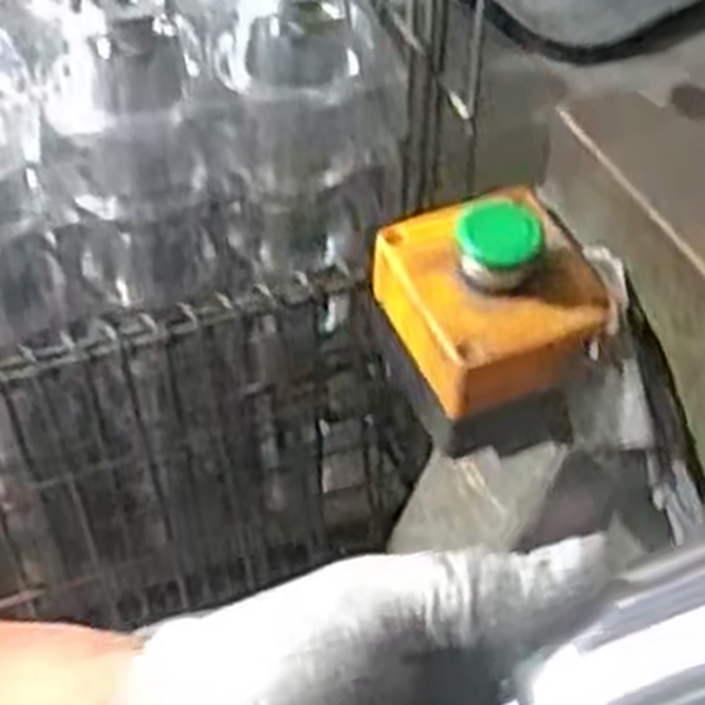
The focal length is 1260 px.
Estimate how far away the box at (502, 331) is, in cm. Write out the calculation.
Edge pixels: (441, 208), (546, 392)
True span ≈ 8.4 cm
Span in pixels = √((546 − 441)² + (392 − 208)²) = 212 px
Depth = focal length × true span ÷ span in pixels = 1260 × 8.4 ÷ 212 = 49.9 cm
